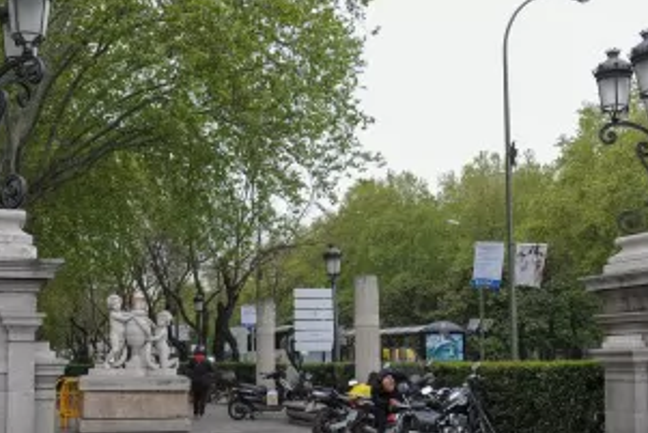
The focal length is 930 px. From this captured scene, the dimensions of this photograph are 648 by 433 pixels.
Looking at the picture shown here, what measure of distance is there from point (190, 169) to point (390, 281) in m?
34.0

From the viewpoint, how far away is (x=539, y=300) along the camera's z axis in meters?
39.2

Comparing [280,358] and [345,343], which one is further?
[345,343]

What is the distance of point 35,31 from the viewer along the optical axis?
324 inches

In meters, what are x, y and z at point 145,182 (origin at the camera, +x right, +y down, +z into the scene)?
(-4.93, -0.95, 25.59)

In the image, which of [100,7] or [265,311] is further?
[265,311]

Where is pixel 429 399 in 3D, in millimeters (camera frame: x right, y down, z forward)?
(1568, 2734, 13925)

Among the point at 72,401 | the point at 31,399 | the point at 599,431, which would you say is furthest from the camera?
the point at 72,401

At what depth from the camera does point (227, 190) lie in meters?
24.3

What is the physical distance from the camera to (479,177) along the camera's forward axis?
57.0 metres

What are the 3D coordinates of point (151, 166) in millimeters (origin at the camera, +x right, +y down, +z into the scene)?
(-4166, -1192, 22447)

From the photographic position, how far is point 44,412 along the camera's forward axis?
7.93 metres

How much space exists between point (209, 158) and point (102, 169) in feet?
15.8

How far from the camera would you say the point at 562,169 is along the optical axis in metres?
51.7

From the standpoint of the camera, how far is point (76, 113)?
2167 cm

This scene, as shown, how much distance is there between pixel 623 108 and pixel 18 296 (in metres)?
7.73

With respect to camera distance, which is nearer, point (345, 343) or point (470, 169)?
point (345, 343)

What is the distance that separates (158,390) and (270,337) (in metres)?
8.98

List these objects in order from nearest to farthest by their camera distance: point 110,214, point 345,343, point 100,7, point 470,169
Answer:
point 100,7
point 110,214
point 345,343
point 470,169

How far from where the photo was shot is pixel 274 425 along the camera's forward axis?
20.6 meters

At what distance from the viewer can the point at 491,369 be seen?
1374 centimetres

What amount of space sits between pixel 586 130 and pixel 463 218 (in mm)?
8900

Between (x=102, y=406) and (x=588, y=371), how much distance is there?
10.8m
